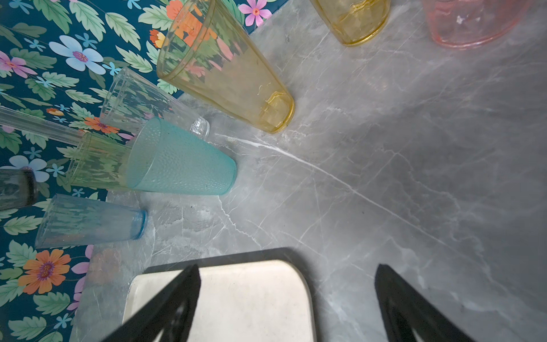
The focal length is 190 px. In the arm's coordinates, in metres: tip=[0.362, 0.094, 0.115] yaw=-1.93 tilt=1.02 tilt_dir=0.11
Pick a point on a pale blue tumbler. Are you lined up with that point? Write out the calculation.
Pale blue tumbler: pixel (173, 164)
Going straight down, the gripper lands at: (350, 264)
Gap right in the image ≈ -0.147 m
Gap up in the image ≈ 0.092 m
Image right, in the arm's axes = (cos(yaw), sin(yaw)) = (cos(-1.93), sin(-1.93)) = (-0.352, -0.936)
Image up, in the arm's axes = (-sin(yaw), cos(yaw)) = (0.936, -0.352)
Move = gap right · image right + gap up · image up = -0.147 · (-0.352, -0.936) + 0.092 · (0.936, -0.352) = (0.138, 0.105) m
Goal = tip + move = (0.362, 0.094) + (0.138, 0.105) = (0.500, 0.199) m
Length of the move = √(0.138² + 0.105²) = 0.173 m
Lined up (within 0.02 m)? 0.173 ≥ 0.02, so no
